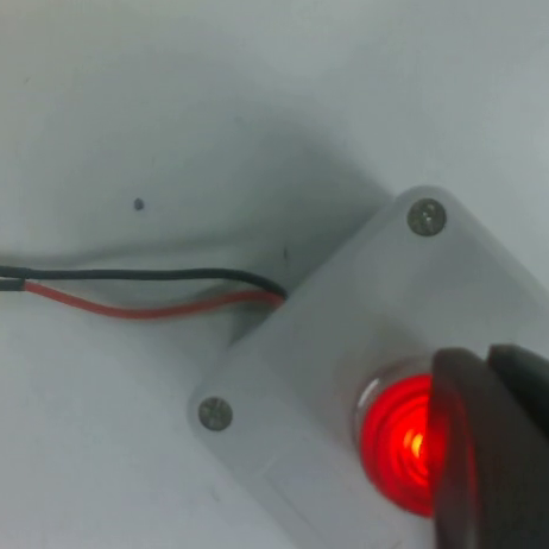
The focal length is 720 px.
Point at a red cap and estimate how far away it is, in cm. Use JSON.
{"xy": [404, 442], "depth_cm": 13.5}
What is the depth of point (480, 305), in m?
0.147
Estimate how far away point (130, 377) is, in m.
0.228
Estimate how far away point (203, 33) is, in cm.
22.2
